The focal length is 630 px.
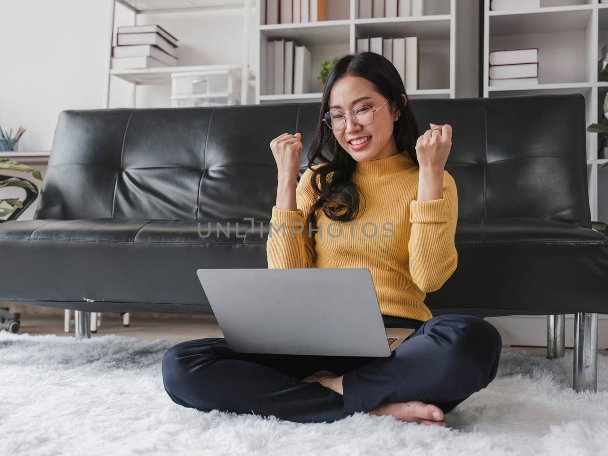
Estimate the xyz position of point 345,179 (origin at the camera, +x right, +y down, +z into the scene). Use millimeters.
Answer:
(96, -110, 1437)

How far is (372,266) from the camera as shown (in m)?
1.30

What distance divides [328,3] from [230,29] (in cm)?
52

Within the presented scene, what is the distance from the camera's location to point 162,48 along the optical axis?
3.03 m

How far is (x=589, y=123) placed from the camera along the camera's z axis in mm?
2565

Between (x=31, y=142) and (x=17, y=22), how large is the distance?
0.68 metres

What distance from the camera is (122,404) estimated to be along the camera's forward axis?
1328 mm

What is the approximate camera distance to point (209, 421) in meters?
1.15

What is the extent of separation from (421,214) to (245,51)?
1.92m

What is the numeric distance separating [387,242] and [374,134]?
237mm

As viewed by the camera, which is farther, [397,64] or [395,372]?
[397,64]

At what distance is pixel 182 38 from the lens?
326 centimetres

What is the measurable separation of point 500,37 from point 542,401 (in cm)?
204

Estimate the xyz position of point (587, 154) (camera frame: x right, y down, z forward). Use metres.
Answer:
(1.14, -0.29, 2.54)

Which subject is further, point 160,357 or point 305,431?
point 160,357

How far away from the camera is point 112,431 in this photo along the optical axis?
112 cm

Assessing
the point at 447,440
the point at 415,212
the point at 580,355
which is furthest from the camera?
the point at 580,355

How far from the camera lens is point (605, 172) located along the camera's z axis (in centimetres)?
276

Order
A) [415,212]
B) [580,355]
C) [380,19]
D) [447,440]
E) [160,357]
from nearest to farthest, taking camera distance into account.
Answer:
[447,440]
[415,212]
[580,355]
[160,357]
[380,19]

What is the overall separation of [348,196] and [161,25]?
2334 millimetres

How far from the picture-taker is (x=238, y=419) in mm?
1154

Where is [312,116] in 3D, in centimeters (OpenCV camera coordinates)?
(3, -38, 212)

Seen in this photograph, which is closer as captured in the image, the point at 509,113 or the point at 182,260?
the point at 182,260
